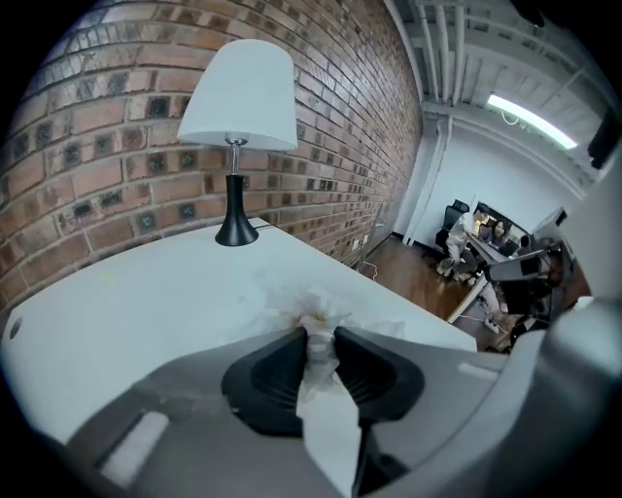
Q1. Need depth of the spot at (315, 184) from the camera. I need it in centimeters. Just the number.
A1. 58.7

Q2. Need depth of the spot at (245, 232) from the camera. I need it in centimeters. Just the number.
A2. 29.5

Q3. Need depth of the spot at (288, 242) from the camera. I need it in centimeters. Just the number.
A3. 33.0

